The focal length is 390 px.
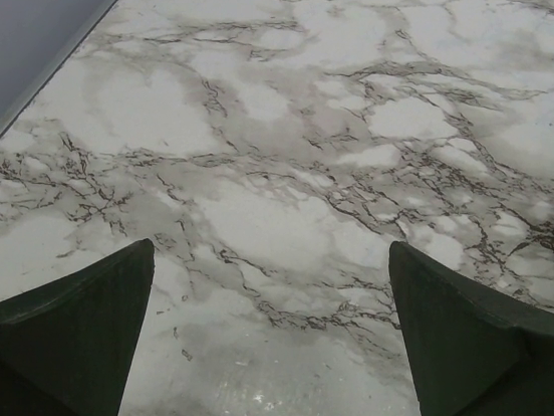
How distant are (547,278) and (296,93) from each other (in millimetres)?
192

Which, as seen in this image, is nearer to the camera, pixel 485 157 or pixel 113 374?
pixel 113 374

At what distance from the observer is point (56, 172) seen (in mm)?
251

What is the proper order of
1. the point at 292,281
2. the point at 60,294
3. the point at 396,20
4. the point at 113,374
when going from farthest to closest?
1. the point at 396,20
2. the point at 292,281
3. the point at 113,374
4. the point at 60,294

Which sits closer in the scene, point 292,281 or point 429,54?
point 292,281

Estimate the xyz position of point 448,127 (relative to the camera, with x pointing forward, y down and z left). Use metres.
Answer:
(0.260, -0.055, -0.116)

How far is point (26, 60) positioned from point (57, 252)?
20.3cm

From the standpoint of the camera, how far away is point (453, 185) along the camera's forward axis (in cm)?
23.6

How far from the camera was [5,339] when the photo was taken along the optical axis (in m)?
0.073

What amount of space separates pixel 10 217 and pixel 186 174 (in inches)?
4.13

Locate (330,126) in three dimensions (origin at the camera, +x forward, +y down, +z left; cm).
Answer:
(26.3, -5.5, -3.6)

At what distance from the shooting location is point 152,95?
11.19 inches

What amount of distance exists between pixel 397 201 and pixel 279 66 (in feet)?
0.463

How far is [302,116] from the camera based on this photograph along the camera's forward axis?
0.269 m

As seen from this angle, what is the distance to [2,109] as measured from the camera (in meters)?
0.312

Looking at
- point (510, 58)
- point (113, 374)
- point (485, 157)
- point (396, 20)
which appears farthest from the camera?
point (396, 20)

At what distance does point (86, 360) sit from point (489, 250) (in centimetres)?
20.0

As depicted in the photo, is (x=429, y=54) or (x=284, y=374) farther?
(x=429, y=54)

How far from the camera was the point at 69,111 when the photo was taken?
0.917ft

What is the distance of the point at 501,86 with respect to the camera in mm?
278

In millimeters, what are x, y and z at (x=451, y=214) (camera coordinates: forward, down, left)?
(225, 4, -101)

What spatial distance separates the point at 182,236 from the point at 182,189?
0.106 ft

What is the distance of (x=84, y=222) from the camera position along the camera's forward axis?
0.758ft
